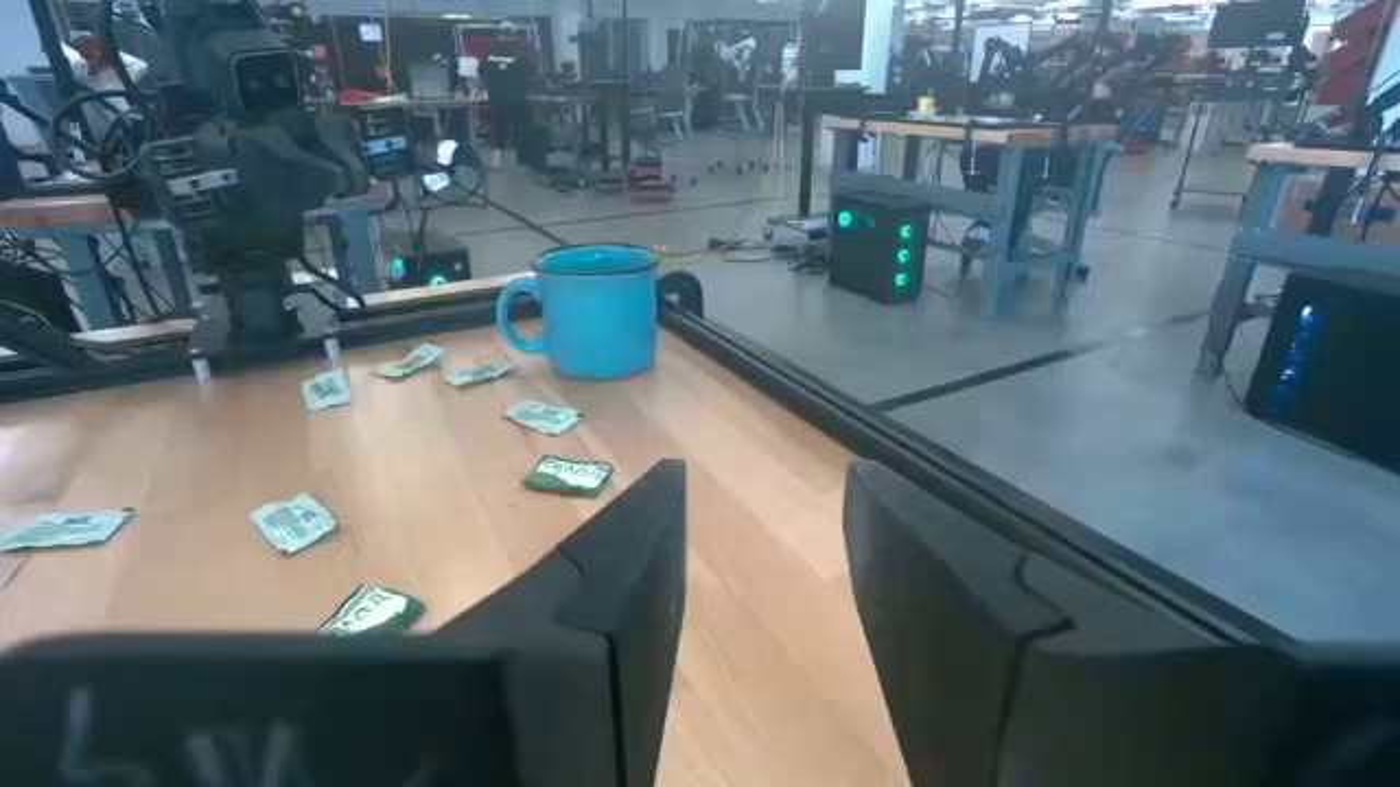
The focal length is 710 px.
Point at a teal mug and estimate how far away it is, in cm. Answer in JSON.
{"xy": [591, 285], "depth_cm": 58.5}
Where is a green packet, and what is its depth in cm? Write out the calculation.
Position in the image: (565, 477)
Opposite edges: (531, 471), (605, 480)
Size in pixels = √((605 − 531)² + (480 − 471)²) = 75 px
True size ≈ 5.0 cm
Distance from the camera = focal length × true size / size in pixels = 710 × 5.0 / 75 = 47.3 cm
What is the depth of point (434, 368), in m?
0.645
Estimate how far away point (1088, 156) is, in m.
3.266
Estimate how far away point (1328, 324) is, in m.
2.222
